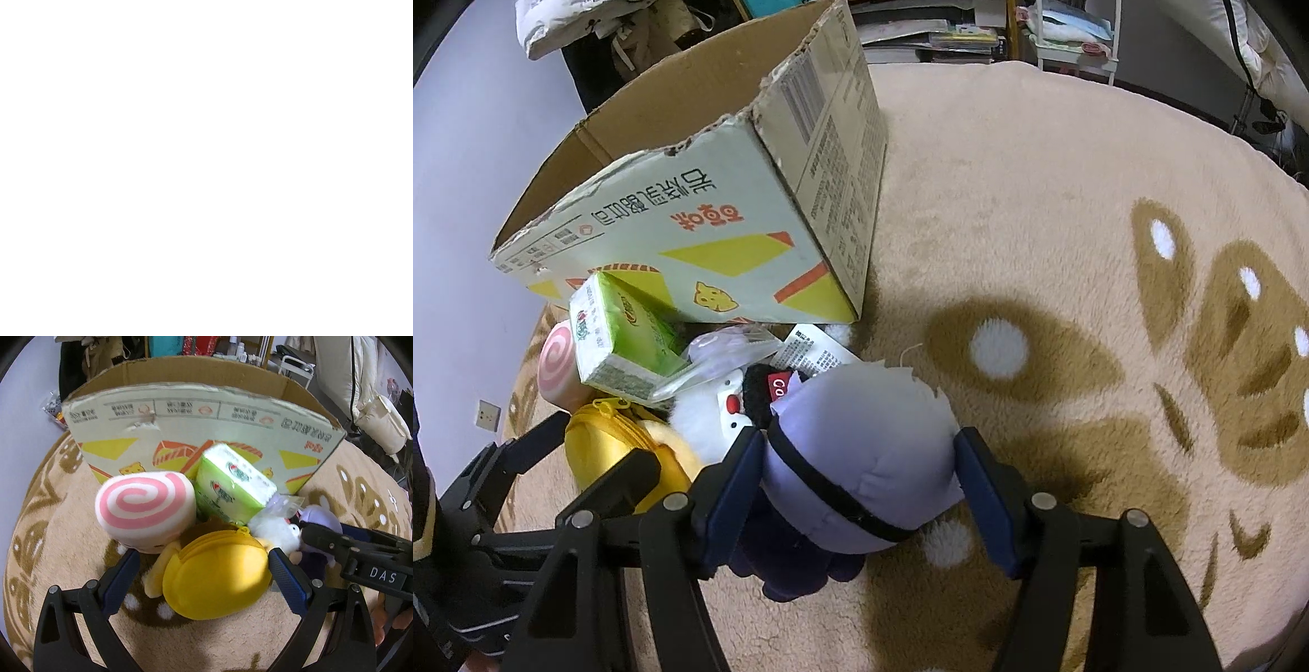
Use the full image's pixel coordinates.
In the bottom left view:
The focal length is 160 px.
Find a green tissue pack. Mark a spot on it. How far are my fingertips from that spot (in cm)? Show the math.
Where the fingertips would meet: pixel (203, 546), depth ~ 13.1 cm
Green tissue pack: pixel (230, 488), depth ~ 9.8 cm
Forward = object depth - fingertip depth = 9.8 - 13.1 = -3.3 cm
Right of the fingertips ~ 1.6 cm
Down from the fingertips ~ -4.5 cm
Straight-line distance = sqrt(forward**2 + right**2 + down**2) = sqrt((-3.3)**2 + 1.6**2 + (-4.5)**2) = 5.8 cm
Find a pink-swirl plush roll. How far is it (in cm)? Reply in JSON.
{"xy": [144, 506], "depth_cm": 10.1}
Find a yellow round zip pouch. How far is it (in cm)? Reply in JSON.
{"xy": [217, 582], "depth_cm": 9.1}
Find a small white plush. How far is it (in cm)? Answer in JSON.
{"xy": [274, 529], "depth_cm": 12.8}
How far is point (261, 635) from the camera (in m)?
0.108
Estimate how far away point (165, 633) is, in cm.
10.5
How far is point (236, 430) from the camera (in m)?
0.102
